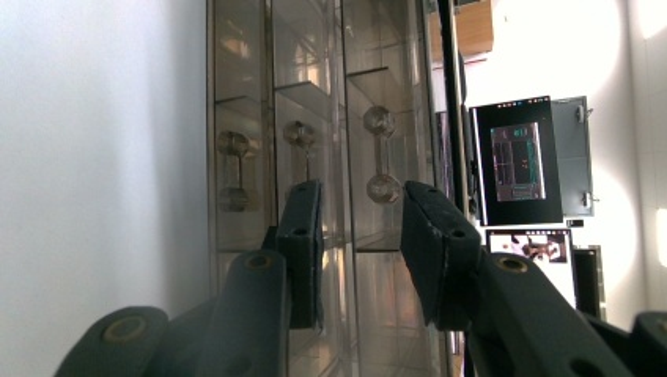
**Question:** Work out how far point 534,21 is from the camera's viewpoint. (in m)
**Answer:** 3.584 m

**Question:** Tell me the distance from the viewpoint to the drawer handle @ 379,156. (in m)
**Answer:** 0.130 m

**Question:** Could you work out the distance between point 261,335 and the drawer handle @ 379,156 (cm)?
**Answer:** 9.0 cm

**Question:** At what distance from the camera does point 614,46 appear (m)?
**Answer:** 3.327 m

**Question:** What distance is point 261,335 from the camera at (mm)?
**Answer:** 52 mm

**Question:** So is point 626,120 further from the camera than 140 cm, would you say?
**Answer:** Yes

